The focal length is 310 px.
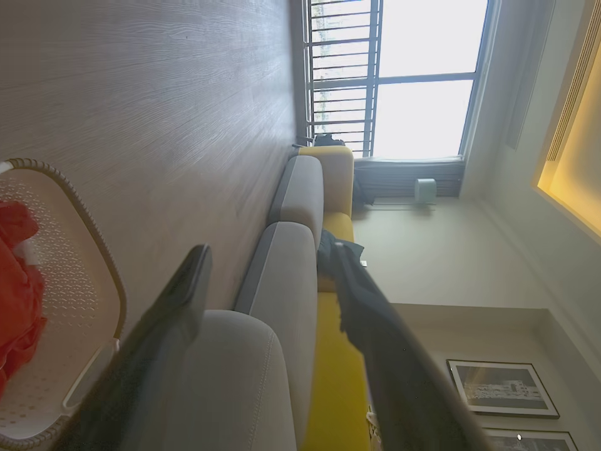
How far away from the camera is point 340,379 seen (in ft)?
5.252

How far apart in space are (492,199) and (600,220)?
3.594 ft

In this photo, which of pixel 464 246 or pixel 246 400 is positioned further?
pixel 464 246

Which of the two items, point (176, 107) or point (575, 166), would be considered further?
point (575, 166)

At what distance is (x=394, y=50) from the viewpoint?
3169 millimetres

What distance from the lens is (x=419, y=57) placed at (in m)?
3.198

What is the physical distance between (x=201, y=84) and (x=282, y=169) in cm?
150.7

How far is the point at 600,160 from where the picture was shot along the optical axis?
2.515m

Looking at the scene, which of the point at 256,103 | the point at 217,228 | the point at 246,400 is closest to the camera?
the point at 246,400

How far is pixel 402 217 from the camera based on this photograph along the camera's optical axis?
3404 mm

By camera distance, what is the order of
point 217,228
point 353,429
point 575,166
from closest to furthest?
1. point 217,228
2. point 353,429
3. point 575,166

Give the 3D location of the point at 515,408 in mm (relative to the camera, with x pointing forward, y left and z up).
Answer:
(2077, -1413, -1202)

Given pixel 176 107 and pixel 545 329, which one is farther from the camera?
pixel 545 329

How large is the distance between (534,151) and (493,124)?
0.546m

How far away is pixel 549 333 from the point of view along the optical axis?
238.2 cm

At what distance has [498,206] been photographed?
3423mm

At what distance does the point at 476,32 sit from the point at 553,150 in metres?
1.370

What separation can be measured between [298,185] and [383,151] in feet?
6.193

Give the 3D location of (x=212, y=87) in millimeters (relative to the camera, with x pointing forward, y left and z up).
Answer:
(1143, 338, 531)

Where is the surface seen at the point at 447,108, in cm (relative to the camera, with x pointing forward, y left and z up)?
(343.4, -161.8, 129.6)

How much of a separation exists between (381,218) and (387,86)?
1.446 m

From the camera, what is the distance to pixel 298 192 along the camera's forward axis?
2132mm

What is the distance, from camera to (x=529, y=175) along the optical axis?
2978 millimetres
